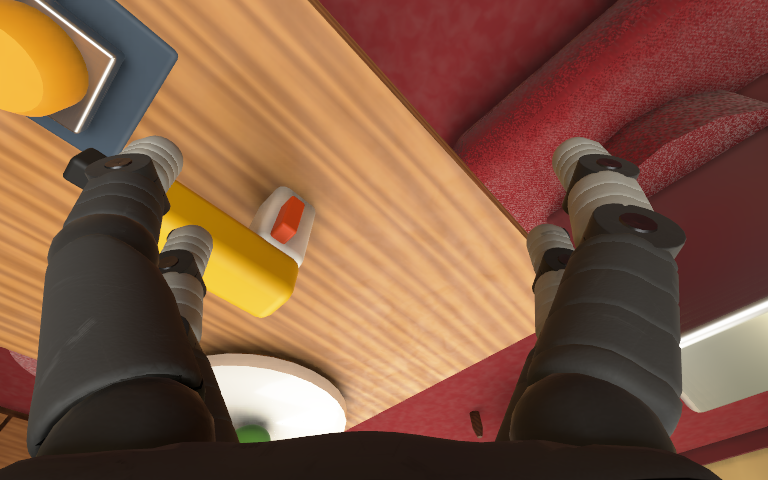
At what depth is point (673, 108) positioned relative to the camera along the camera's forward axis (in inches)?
31.30

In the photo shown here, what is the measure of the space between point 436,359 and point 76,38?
1.818 ft

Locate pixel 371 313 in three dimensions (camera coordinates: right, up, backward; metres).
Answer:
(-0.018, -0.104, -0.488)

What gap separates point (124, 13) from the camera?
0.272m

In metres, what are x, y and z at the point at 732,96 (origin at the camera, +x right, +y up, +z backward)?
(0.773, 0.318, -0.769)

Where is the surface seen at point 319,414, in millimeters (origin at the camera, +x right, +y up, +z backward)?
(-105, -284, -564)

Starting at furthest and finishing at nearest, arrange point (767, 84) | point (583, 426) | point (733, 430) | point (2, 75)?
point (733, 430)
point (767, 84)
point (2, 75)
point (583, 426)

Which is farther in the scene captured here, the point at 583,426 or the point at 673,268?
the point at 673,268

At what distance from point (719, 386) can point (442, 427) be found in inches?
69.87

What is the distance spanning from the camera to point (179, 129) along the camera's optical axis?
329mm

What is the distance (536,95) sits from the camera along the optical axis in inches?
33.73

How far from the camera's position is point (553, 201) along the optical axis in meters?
0.979

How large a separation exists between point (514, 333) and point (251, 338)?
394 millimetres

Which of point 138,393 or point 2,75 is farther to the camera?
point 2,75

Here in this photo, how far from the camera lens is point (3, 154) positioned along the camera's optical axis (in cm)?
34.0

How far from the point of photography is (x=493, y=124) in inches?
36.05

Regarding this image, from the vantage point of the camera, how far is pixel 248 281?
268mm

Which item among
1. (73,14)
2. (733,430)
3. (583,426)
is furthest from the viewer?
(733,430)

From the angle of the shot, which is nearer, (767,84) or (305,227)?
(305,227)

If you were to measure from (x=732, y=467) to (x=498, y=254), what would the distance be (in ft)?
10.662

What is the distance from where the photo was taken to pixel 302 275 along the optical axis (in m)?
0.443

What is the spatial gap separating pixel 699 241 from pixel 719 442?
2790 millimetres

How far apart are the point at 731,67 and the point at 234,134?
1067 mm
